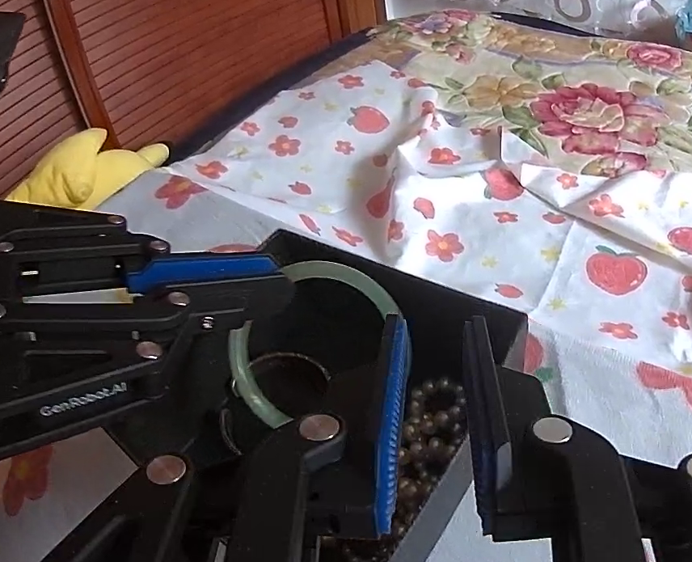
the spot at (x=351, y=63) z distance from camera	104.3 centimetres
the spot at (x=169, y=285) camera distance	16.5 centimetres
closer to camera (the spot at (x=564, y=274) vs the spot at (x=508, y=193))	the spot at (x=564, y=274)
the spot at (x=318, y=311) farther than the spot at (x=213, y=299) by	6.5 centimetres
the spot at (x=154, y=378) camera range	13.3 centimetres
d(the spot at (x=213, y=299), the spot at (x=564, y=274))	51.1 centimetres
